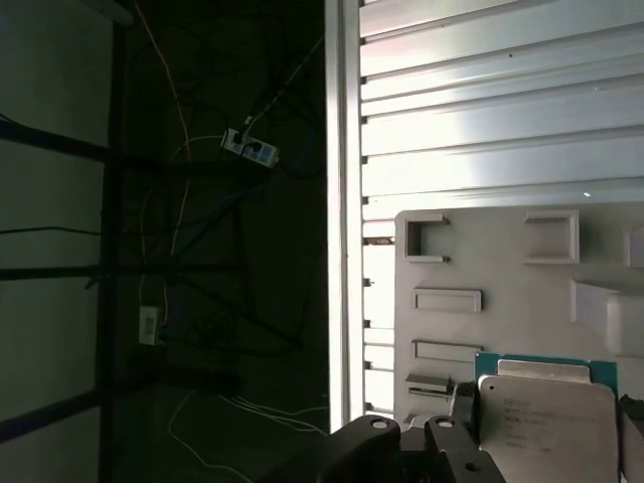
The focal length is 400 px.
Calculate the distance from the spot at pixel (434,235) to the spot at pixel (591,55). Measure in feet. Around 0.6 ft
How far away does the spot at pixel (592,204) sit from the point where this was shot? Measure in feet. Around 1.0 ft
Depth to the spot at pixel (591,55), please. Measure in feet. Around 1.0 ft
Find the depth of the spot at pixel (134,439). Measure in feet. Around 4.7 ft
